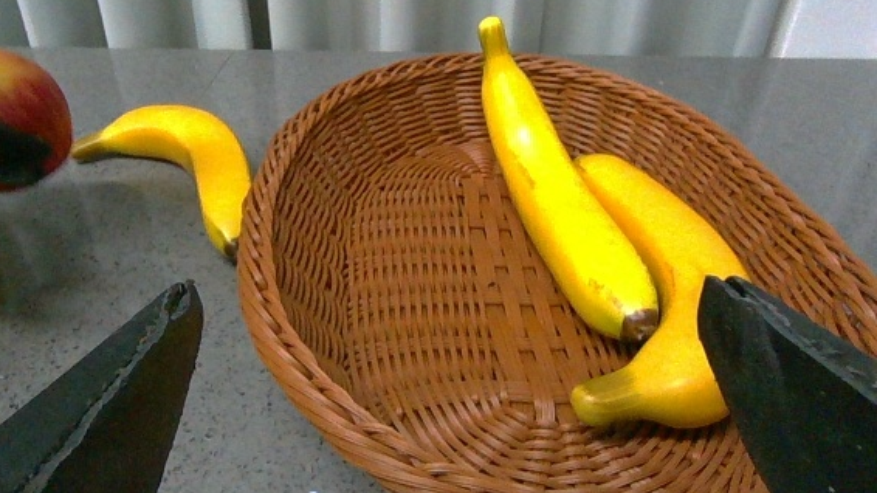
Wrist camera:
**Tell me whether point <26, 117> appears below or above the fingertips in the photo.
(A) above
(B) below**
A

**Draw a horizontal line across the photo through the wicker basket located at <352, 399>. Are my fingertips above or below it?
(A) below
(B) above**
B

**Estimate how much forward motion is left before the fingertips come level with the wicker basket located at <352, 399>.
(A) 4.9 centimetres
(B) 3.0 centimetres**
A

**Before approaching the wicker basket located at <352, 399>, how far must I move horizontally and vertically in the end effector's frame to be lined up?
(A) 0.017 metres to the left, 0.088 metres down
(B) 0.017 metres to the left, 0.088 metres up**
A

